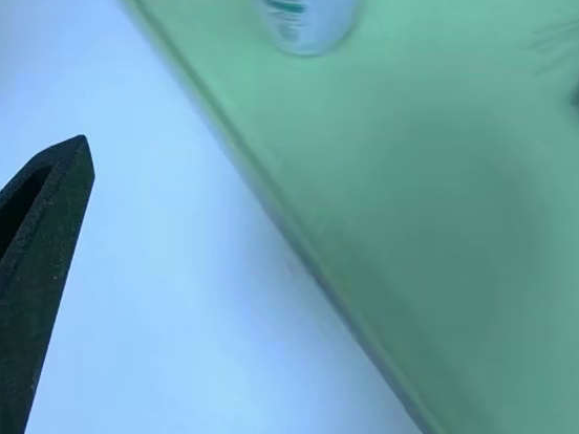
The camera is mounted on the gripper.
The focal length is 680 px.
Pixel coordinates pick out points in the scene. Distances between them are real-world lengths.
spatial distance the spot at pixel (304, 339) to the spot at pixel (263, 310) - 20 mm
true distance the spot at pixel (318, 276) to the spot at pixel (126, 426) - 95 mm
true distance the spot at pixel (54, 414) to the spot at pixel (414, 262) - 156 mm
